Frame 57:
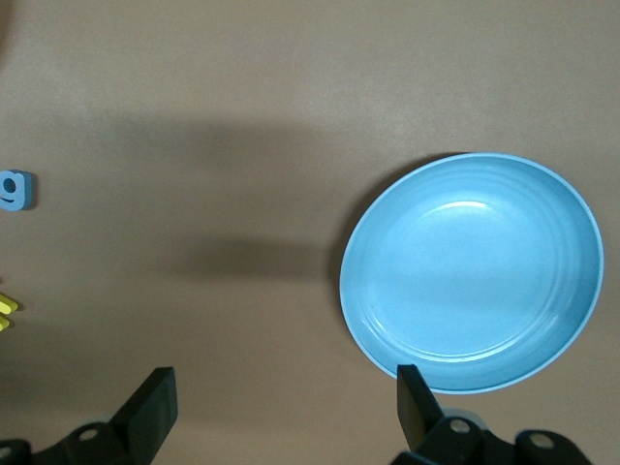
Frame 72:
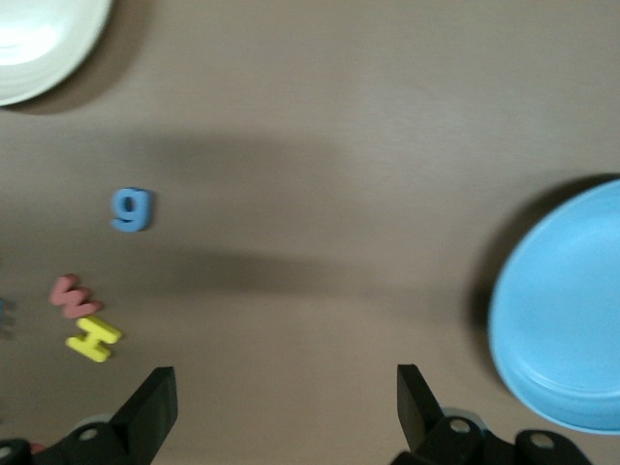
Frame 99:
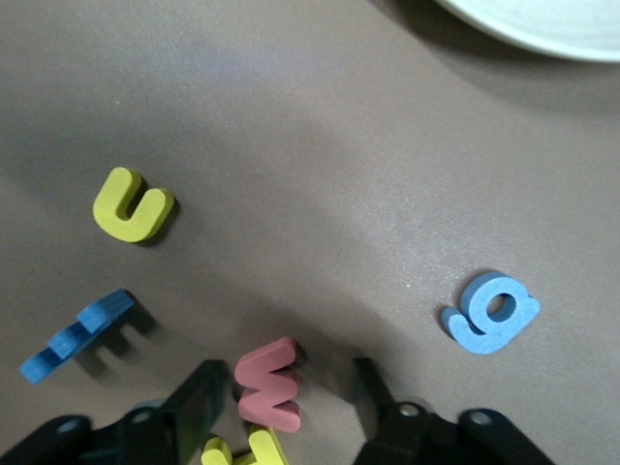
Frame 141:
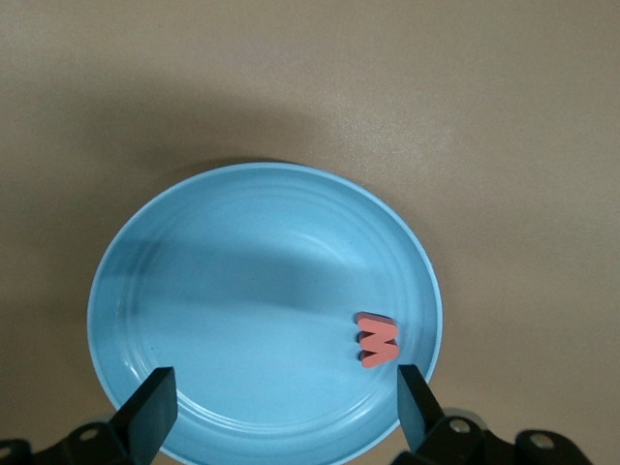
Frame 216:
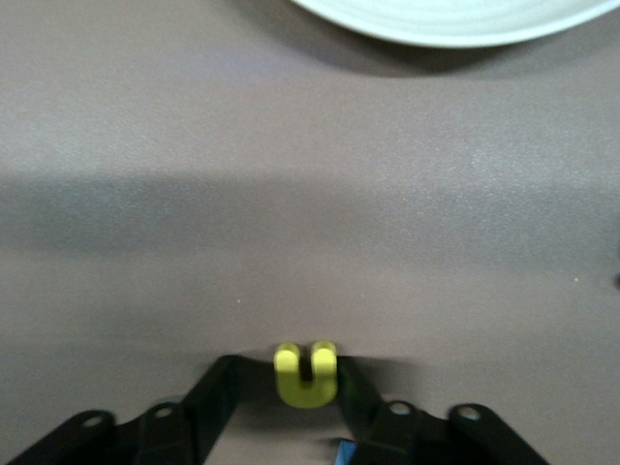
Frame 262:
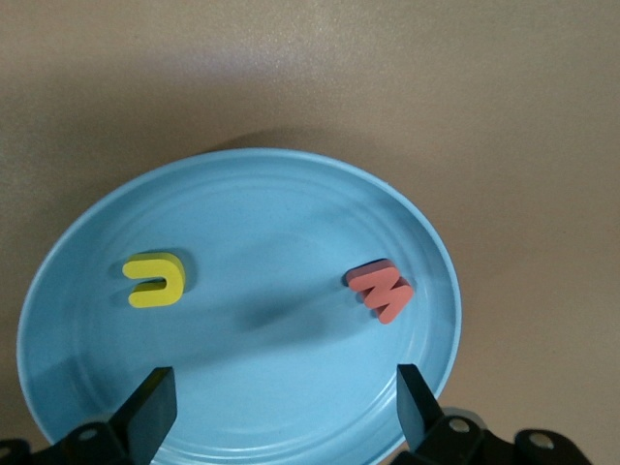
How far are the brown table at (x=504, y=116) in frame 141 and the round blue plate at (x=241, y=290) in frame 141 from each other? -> The real-world distance between the brown table at (x=504, y=116) in frame 141 and the round blue plate at (x=241, y=290) in frame 141 is approximately 184 mm.
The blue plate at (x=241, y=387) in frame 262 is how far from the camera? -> Relative to the camera, the blue plate at (x=241, y=387) in frame 262 sits at a depth of 201 mm.
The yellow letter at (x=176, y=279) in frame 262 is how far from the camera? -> The yellow letter at (x=176, y=279) in frame 262 appears at a camera distance of 165 mm.
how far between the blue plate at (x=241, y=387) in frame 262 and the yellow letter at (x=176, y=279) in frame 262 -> The blue plate at (x=241, y=387) in frame 262 and the yellow letter at (x=176, y=279) in frame 262 are 76 mm apart.
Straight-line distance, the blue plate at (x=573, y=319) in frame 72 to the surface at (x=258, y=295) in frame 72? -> The distance of the blue plate at (x=573, y=319) in frame 72 from the surface at (x=258, y=295) in frame 72 is about 246 mm.
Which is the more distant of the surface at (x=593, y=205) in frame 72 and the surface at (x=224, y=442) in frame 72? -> Comparing how far the surface at (x=593, y=205) in frame 72 and the surface at (x=224, y=442) in frame 72 are from the camera, the farther is the surface at (x=224, y=442) in frame 72.
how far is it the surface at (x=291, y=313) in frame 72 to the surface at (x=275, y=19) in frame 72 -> The vector from the surface at (x=291, y=313) in frame 72 to the surface at (x=275, y=19) in frame 72 has a length of 212 mm.
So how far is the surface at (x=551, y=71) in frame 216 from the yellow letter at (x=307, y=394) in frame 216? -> The 3D distance between the surface at (x=551, y=71) in frame 216 and the yellow letter at (x=307, y=394) in frame 216 comes to 153 mm.
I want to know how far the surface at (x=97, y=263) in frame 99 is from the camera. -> The surface at (x=97, y=263) in frame 99 is at a depth of 147 mm.
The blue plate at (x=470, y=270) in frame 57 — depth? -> The depth of the blue plate at (x=470, y=270) in frame 57 is 305 mm.
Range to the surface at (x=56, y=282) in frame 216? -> The camera sees the surface at (x=56, y=282) in frame 216 at a depth of 153 mm.
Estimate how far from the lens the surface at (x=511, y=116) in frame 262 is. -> The depth of the surface at (x=511, y=116) in frame 262 is 181 mm.
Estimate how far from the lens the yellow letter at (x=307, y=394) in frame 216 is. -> The yellow letter at (x=307, y=394) in frame 216 sits 147 mm from the camera.
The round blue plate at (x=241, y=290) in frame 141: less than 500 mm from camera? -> yes
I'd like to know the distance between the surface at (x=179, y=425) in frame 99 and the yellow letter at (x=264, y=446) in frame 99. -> The surface at (x=179, y=425) in frame 99 and the yellow letter at (x=264, y=446) in frame 99 sit about 48 mm from each other.
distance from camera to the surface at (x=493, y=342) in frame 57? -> By my estimate, the surface at (x=493, y=342) in frame 57 is 319 mm from the camera.
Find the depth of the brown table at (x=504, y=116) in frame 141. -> Relative to the camera, the brown table at (x=504, y=116) in frame 141 sits at a depth of 214 mm.
